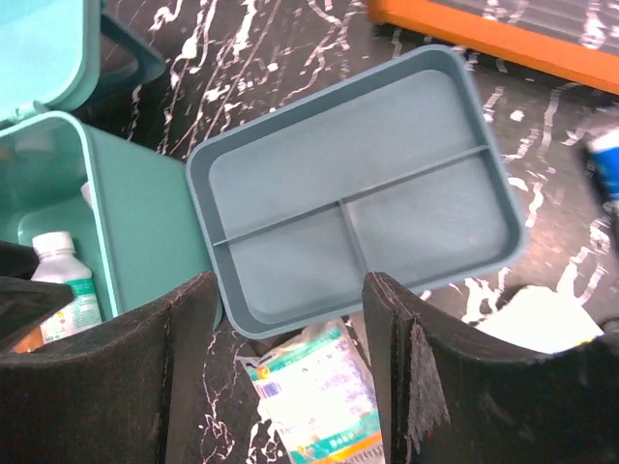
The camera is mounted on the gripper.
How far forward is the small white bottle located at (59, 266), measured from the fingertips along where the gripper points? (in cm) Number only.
10.1
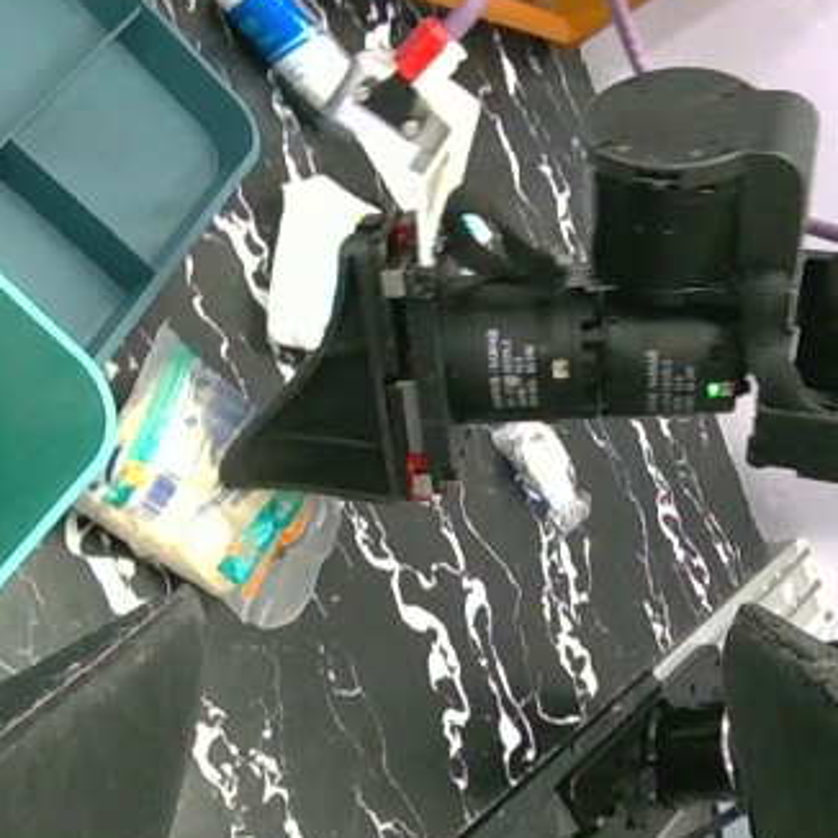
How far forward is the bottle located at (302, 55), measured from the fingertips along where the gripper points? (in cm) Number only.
41.7
